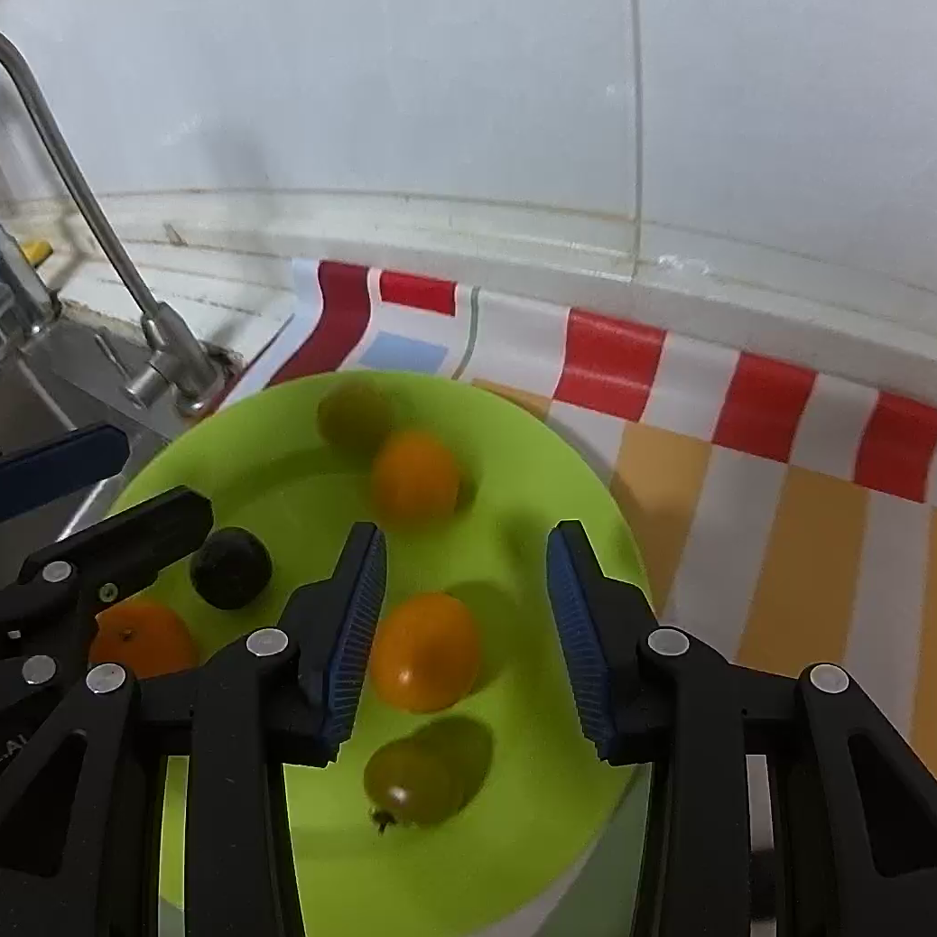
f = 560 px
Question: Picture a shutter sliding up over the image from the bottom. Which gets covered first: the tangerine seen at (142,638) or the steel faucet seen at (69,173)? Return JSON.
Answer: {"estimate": "the tangerine"}

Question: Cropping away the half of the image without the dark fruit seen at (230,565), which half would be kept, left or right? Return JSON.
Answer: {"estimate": "left"}

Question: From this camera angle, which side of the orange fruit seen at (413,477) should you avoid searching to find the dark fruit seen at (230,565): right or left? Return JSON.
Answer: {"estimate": "right"}

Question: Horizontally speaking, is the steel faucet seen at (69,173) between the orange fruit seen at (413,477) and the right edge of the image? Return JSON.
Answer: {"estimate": "no"}

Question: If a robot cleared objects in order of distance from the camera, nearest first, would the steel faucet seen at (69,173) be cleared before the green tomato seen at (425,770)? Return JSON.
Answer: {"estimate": "no"}

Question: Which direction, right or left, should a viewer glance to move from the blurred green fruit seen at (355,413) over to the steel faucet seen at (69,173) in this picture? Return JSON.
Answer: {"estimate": "left"}

